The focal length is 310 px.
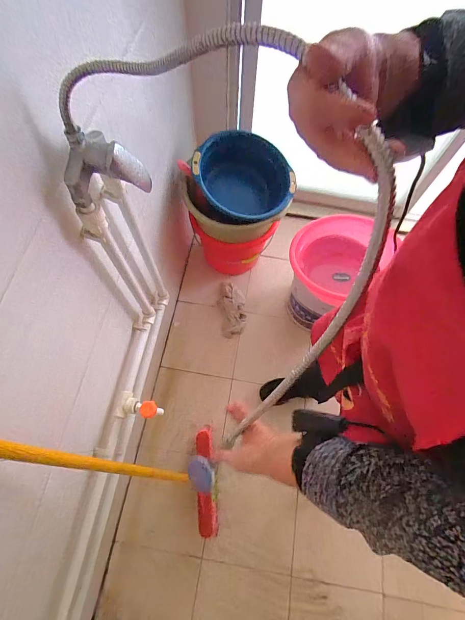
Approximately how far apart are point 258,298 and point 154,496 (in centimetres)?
88.5

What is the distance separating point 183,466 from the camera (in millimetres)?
1169

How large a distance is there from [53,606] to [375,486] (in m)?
1.188

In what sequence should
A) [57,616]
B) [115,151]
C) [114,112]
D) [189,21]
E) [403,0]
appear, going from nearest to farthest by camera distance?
[403,0], [115,151], [189,21], [57,616], [114,112]

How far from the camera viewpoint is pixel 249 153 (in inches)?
41.73

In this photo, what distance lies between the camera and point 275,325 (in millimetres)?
1358

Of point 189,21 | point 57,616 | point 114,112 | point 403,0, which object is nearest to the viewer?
point 403,0

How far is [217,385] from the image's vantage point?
1.275 meters

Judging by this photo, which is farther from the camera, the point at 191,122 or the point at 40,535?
the point at 191,122

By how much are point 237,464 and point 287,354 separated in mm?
880

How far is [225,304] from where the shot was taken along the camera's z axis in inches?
54.53

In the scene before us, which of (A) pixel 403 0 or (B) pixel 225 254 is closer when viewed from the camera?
(A) pixel 403 0

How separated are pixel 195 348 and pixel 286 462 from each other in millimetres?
927

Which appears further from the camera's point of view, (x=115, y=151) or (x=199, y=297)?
(x=199, y=297)

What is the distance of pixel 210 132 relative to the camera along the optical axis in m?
1.306

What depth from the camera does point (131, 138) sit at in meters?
1.400

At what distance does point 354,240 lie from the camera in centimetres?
115.5

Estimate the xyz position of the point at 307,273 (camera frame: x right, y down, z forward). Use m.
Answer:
(0.294, -0.145, 1.220)

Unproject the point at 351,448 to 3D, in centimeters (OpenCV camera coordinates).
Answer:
(13.7, 16.0, 35.8)

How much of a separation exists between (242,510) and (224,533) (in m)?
0.095

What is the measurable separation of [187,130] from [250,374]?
1.050 m

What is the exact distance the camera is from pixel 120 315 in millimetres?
841

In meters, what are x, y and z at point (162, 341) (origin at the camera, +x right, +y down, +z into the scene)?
(-0.295, 0.135, 1.313)
